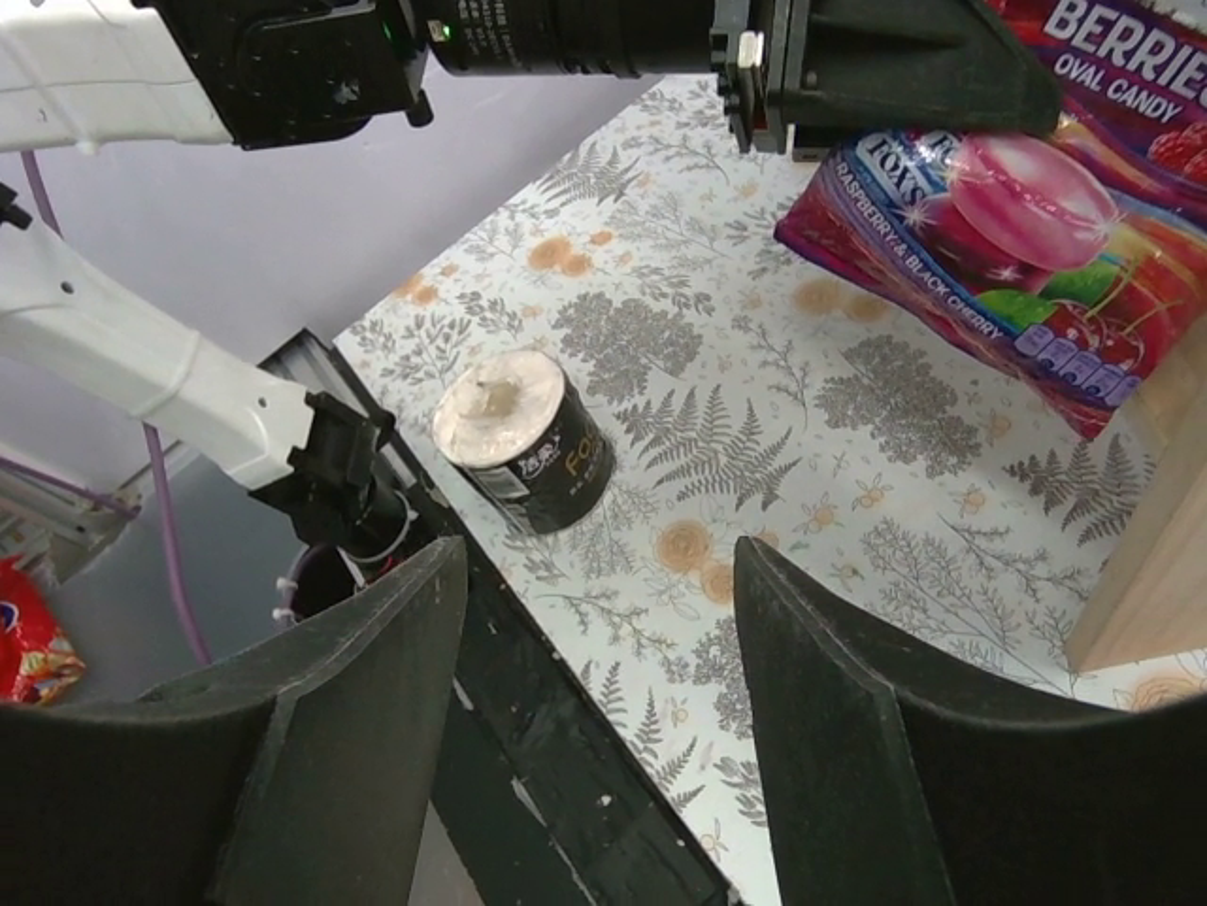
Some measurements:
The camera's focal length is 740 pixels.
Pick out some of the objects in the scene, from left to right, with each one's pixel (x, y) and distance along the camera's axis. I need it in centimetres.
red plastic bag: [38, 661]; 64.1 cm
black and white can: [515, 425]; 49.3 cm
red plastic bag: [1070, 263]; 22.2 cm

